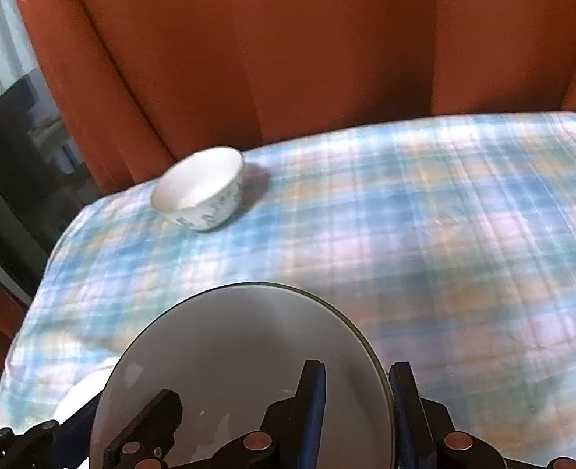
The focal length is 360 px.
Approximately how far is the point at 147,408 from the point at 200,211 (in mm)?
286

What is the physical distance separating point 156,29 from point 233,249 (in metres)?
0.325

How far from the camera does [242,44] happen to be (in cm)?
44.3

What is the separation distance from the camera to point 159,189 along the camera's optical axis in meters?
0.444

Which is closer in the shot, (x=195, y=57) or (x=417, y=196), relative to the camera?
(x=417, y=196)

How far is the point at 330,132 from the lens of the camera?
526 millimetres

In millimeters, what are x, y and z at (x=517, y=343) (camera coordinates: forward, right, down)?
(242, 187, 87)

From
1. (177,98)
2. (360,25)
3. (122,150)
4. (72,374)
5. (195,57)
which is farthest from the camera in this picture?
(122,150)

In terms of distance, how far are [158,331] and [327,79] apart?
0.444 m

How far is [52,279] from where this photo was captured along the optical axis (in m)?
0.514

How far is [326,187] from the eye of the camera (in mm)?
455

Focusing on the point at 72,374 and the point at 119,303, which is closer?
the point at 72,374

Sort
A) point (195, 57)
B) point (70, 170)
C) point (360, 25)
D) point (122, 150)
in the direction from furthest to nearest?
point (70, 170) > point (122, 150) > point (195, 57) > point (360, 25)

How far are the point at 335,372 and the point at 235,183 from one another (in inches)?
12.59

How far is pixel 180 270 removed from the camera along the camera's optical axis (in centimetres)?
42.2

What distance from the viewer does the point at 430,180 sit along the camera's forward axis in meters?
0.414

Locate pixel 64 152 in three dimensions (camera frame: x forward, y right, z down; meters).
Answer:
(2.171, -1.615, -0.625)

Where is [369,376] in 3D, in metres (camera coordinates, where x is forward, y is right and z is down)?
(0.099, 0.024, 0.042)

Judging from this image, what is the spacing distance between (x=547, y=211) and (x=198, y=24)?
0.494 meters

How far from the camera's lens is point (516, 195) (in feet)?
1.177

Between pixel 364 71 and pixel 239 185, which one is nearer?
pixel 239 185

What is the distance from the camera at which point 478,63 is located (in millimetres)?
417

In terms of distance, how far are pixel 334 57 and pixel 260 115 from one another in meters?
0.145
